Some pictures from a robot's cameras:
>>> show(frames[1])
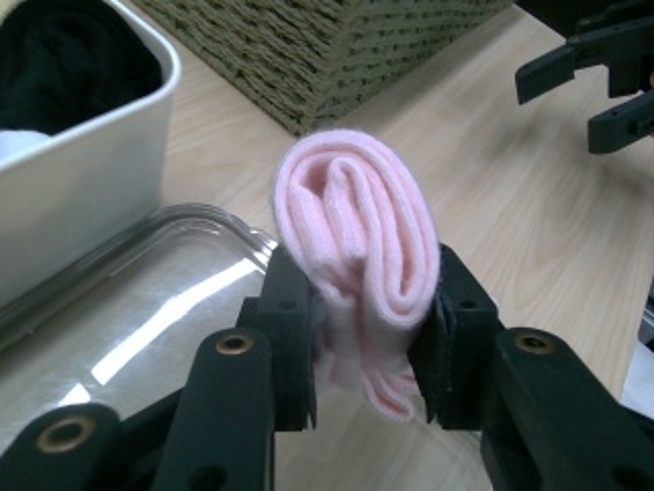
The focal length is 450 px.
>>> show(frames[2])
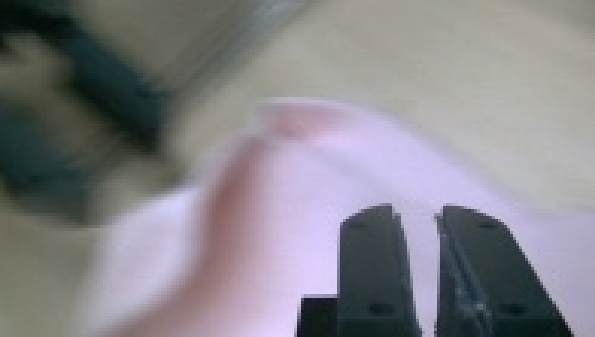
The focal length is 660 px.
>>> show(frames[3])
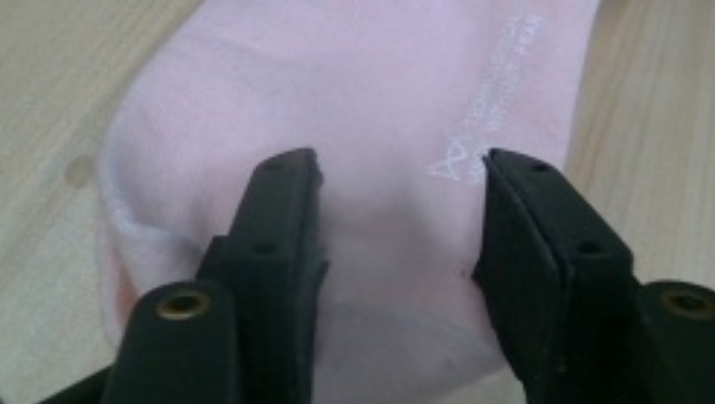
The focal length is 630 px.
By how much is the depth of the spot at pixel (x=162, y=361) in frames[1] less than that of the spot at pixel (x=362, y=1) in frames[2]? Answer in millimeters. 60 millimeters
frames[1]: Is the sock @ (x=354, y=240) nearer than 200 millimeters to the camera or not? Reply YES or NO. YES
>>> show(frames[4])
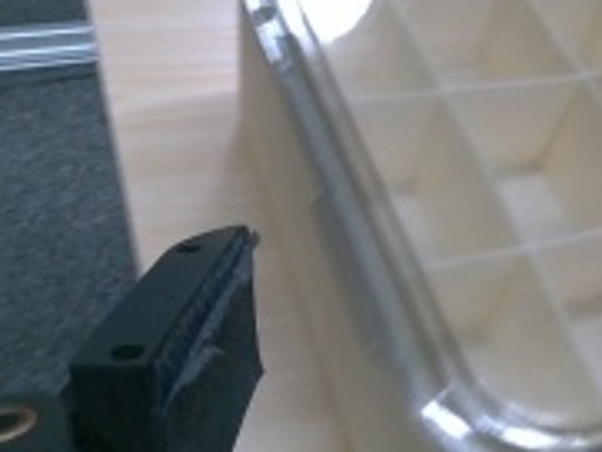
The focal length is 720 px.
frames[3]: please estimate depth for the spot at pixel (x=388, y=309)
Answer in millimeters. 95 millimeters
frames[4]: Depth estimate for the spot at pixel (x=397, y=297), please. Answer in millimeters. 148 millimeters
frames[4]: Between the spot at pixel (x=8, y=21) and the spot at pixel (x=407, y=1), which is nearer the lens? The spot at pixel (x=407, y=1)
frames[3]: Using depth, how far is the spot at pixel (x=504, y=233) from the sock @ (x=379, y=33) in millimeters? 49 millimeters
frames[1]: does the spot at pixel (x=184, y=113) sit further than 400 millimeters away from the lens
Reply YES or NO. NO
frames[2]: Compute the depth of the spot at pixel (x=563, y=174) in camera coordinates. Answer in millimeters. 163 millimeters
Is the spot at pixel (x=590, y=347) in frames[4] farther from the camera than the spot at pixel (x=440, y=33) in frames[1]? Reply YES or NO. NO
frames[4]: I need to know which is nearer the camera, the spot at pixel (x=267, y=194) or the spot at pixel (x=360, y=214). The spot at pixel (x=360, y=214)
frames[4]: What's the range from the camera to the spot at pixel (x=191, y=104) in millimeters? 286 millimeters
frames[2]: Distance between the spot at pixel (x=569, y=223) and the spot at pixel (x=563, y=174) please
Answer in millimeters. 15 millimeters
